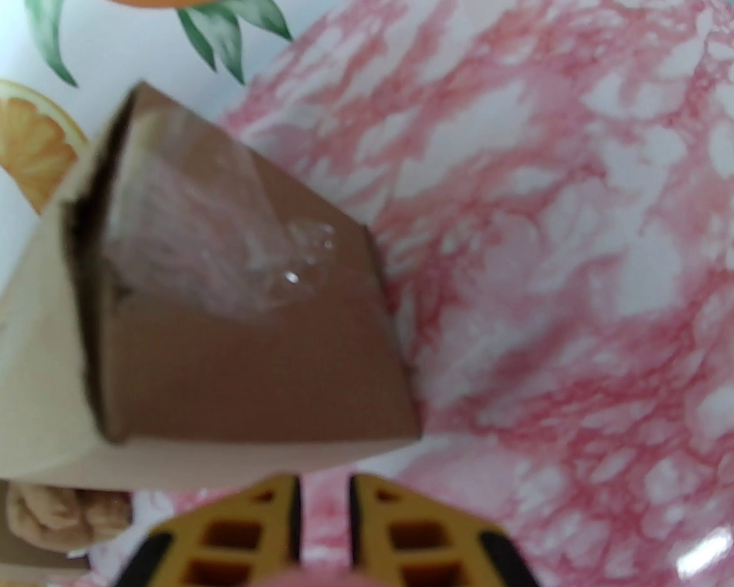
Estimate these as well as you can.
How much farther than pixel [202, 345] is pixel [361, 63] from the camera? Around 0.21 meters.
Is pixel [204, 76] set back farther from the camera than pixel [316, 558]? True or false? True.
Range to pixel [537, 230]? Around 0.20 meters.
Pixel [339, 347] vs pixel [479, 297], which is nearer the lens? Pixel [339, 347].
